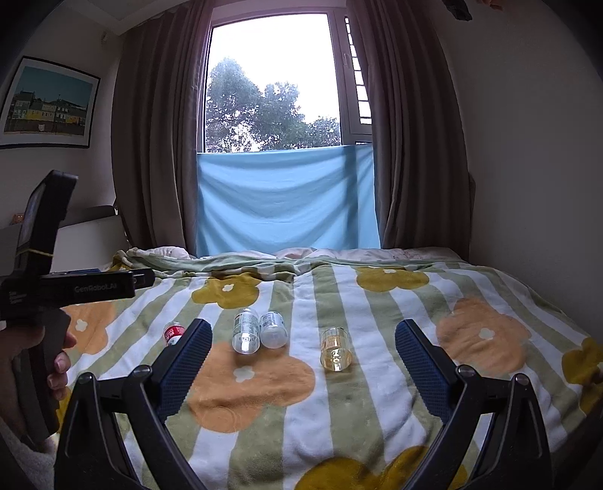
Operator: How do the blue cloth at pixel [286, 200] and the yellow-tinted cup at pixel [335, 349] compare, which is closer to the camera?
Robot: The yellow-tinted cup.
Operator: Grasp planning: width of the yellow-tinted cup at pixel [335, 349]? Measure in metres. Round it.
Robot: 0.06 m.
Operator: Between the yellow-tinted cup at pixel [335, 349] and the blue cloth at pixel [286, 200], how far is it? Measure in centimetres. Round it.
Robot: 102 cm.
